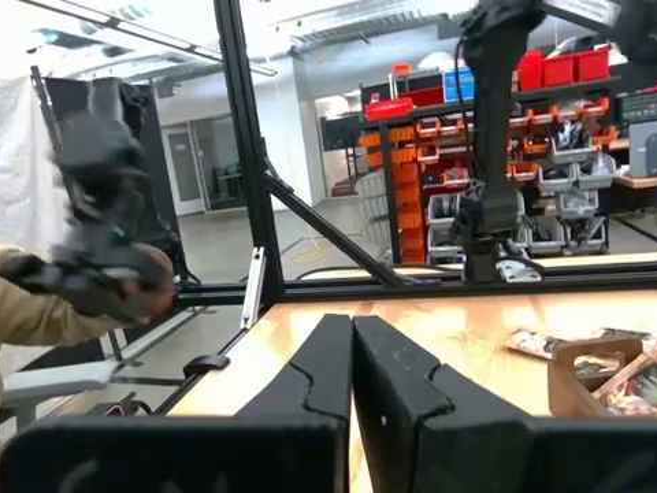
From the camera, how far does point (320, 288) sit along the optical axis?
795 mm

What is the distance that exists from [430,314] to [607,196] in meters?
1.790

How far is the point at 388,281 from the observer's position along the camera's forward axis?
742 mm

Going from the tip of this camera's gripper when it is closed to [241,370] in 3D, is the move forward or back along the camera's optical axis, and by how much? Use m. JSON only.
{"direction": "forward", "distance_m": 0.460}

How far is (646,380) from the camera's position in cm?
35.5

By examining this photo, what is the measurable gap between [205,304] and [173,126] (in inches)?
161.79

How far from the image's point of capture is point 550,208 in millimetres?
2129

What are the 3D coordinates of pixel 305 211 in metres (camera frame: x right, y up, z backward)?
(-0.039, 0.059, -0.745)

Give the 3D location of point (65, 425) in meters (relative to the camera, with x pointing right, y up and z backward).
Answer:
(-0.021, -0.014, -0.034)

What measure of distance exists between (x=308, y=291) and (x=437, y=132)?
1695 millimetres

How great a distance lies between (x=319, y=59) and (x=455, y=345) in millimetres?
4545

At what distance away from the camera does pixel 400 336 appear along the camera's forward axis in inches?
3.49

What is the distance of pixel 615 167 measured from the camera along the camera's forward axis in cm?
203.3

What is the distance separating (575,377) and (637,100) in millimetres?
4158

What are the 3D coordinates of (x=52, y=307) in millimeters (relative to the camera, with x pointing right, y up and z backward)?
(-311, -69, -482)

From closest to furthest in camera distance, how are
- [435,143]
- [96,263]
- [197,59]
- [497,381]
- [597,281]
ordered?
[96,263], [497,381], [597,281], [435,143], [197,59]

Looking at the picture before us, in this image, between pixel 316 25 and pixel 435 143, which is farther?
pixel 316 25

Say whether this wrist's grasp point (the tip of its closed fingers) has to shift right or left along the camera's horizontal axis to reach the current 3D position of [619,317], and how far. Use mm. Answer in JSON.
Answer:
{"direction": "right", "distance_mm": 365}

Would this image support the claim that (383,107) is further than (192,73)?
No

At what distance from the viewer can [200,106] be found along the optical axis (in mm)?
4472

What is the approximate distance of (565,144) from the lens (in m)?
2.002

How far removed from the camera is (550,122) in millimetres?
2019

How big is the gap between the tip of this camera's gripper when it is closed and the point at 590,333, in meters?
0.539

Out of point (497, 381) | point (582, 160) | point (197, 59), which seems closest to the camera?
point (497, 381)

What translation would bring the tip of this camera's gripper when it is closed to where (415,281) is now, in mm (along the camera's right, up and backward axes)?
(137, -38, -628)

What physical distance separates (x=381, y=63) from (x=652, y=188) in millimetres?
3251

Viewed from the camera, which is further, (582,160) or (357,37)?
(357,37)
